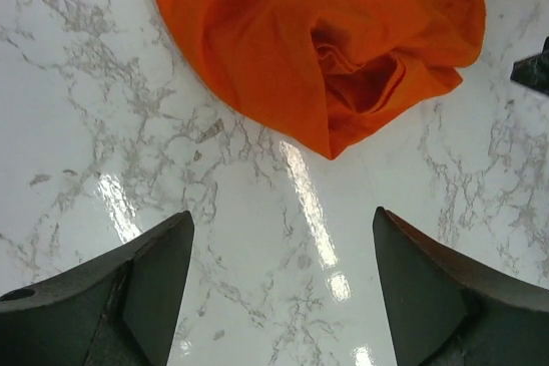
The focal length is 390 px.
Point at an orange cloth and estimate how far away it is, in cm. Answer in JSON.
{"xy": [321, 30], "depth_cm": 22.9}
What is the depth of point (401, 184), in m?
0.352
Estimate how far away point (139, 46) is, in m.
0.285
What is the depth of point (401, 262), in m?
0.112
